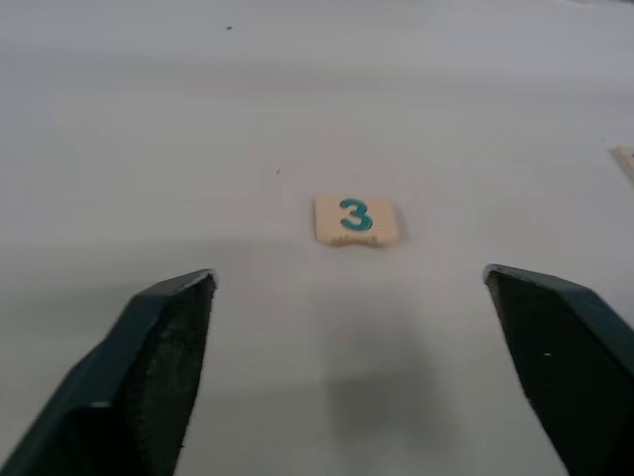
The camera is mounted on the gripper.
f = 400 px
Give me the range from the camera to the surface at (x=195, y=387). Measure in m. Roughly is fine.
0.09
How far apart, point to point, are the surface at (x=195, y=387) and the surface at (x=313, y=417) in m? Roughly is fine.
0.05
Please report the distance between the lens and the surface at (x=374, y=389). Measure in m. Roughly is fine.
0.13
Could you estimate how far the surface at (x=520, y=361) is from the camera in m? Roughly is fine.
0.09
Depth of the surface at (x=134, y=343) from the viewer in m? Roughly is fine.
0.06
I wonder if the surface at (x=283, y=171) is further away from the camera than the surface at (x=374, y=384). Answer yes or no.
Yes
